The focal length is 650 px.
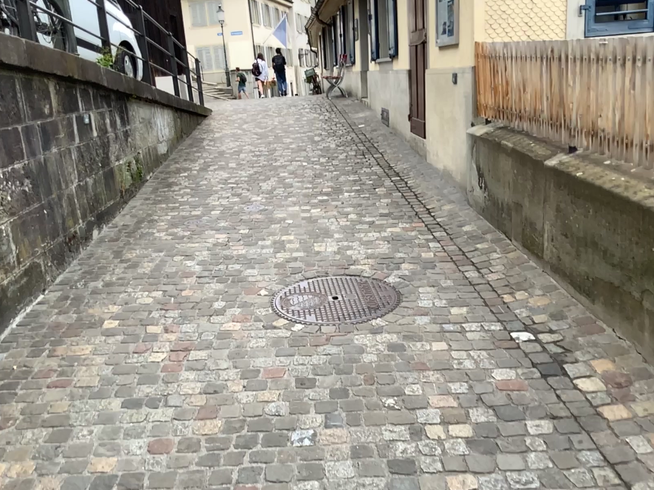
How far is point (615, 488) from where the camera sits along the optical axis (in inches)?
82.4

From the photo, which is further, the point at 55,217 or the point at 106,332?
the point at 55,217

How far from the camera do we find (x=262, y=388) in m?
2.80

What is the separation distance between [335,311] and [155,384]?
3.64 ft

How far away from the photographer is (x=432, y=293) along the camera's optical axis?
3736 mm

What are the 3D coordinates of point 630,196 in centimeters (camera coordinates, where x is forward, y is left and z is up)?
(281, -130, 21)

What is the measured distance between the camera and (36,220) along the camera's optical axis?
3.80 metres

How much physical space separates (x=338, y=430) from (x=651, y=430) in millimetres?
1146

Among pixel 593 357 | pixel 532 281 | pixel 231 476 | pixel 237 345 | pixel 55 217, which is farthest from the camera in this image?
pixel 55 217

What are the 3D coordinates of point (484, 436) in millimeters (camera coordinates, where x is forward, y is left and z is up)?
(2384, -582, -710)

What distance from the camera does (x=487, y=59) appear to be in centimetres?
469

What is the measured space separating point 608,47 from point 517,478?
6.69 feet

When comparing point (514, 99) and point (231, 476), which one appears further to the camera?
point (514, 99)

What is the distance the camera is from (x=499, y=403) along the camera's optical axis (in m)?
2.60

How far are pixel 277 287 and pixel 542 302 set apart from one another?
1.54 meters

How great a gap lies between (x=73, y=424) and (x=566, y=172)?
8.83 ft

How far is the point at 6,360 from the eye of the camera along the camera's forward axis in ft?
10.4

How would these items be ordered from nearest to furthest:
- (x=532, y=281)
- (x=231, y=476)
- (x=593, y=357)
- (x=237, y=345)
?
1. (x=231, y=476)
2. (x=593, y=357)
3. (x=237, y=345)
4. (x=532, y=281)

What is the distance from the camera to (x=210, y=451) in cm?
235

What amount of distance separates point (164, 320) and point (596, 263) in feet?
7.43

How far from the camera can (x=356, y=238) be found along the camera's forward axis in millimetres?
4794

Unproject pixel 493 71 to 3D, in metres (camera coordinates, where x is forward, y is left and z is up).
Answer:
(4.64, -1.18, 1.23)
